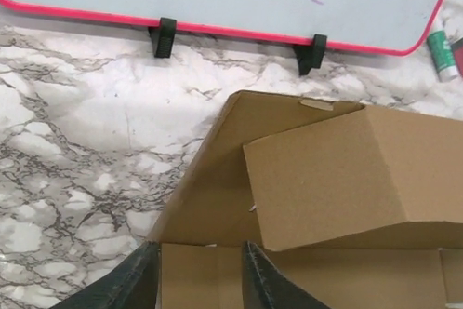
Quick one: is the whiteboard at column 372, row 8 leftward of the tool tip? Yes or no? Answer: no
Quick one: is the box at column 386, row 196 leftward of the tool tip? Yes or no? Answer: no
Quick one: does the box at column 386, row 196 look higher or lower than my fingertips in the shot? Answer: higher
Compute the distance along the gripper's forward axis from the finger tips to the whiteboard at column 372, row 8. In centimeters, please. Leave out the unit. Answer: 30.7
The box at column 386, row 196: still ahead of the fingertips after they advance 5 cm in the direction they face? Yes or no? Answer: no
